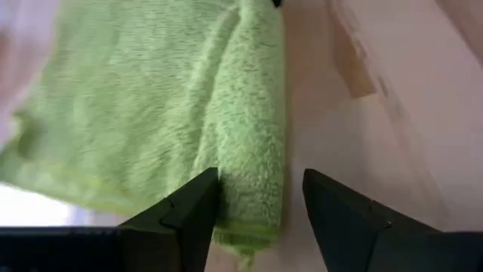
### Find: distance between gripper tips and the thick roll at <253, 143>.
2.0cm

